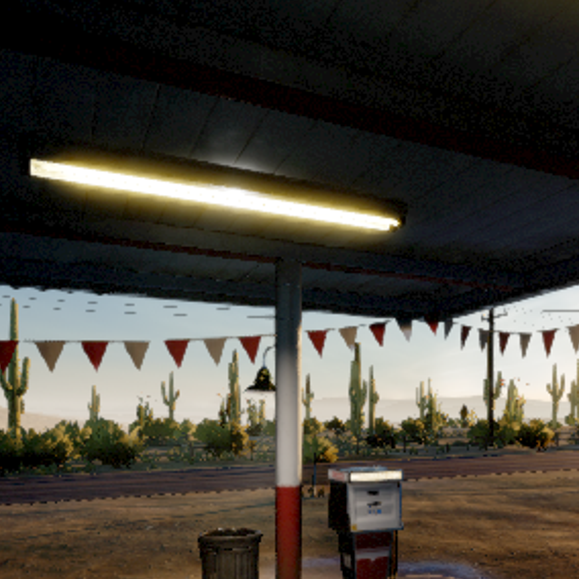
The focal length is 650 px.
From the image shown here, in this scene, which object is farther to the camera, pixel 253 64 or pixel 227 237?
pixel 227 237

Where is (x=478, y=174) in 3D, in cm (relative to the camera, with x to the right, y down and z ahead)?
(156, -90, 541)

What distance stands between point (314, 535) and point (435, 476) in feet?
29.8

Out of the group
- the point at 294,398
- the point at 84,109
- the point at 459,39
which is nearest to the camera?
the point at 459,39

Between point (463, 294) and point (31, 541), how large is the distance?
333 inches

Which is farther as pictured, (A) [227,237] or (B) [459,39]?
(A) [227,237]

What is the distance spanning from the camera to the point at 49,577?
30.8ft

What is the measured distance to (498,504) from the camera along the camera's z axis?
560 inches

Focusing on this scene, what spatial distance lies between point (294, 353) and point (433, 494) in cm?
1013

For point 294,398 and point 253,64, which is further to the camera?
point 294,398

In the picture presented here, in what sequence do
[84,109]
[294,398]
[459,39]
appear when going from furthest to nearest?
[294,398], [84,109], [459,39]

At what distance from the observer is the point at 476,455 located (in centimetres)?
3031

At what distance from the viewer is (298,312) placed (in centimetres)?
754

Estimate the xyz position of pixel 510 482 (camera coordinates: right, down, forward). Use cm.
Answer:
(654, 570, 1792)

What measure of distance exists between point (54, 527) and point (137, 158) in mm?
9920

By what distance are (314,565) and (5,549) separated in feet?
17.0

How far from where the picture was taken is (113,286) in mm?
9327

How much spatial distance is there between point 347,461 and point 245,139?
25095 millimetres

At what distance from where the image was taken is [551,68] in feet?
12.6

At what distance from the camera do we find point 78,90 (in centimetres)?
463

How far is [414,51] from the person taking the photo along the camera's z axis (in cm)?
384

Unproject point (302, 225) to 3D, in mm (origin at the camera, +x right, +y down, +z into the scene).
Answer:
(191, -590, 7039)

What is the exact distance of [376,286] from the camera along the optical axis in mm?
9773
